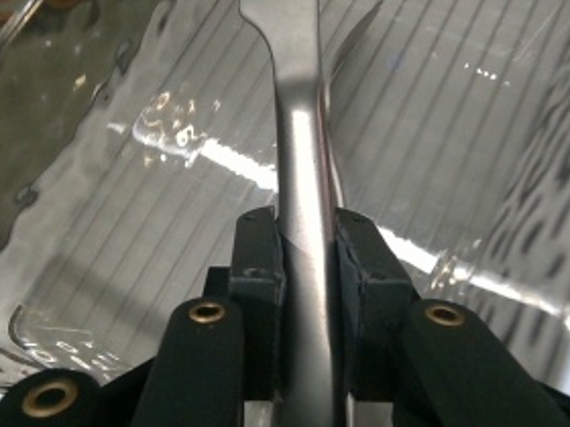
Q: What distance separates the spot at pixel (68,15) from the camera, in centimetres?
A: Relative to the camera, the spot at pixel (68,15) sits at a depth of 15.3 centimetres.
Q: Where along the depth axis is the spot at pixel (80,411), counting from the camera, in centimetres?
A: The estimated depth of the spot at pixel (80,411) from the camera is 5.3 centimetres.
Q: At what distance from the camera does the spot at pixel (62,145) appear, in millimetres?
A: The spot at pixel (62,145) lies at roughly 179 millimetres from the camera.
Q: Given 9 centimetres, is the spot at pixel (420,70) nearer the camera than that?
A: No
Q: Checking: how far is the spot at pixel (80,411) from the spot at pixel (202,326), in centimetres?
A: The distance separating the spot at pixel (80,411) and the spot at pixel (202,326) is roughly 2.0 centimetres.
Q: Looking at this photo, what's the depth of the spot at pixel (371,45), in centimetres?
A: Measured from the camera, the spot at pixel (371,45) is 19.6 centimetres away.
